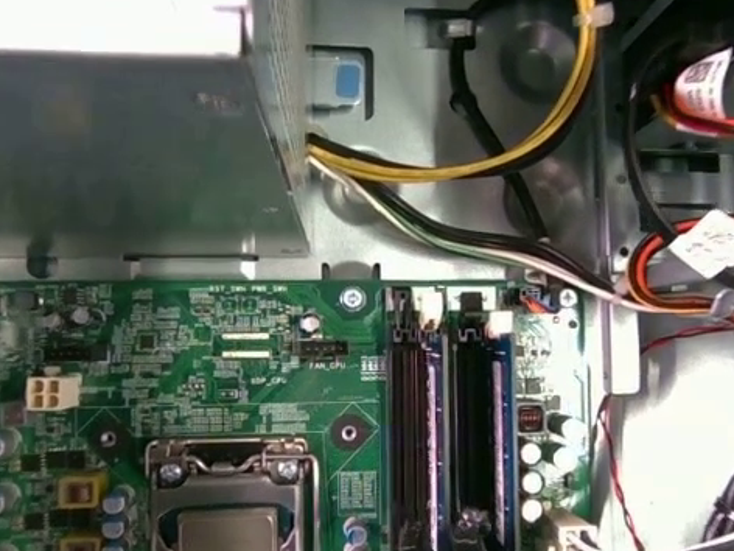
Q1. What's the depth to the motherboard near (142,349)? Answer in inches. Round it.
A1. Somewhere near 8 inches.

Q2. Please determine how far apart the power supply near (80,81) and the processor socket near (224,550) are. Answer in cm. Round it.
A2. Somewhere around 16 centimeters.

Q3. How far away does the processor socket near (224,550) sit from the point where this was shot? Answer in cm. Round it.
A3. Roughly 19 centimeters from the viewpoint.

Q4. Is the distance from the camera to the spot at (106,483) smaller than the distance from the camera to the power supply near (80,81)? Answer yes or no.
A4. no

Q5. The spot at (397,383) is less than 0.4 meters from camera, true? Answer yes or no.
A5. yes

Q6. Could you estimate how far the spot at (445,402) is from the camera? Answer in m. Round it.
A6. About 0.19 meters from the camera.

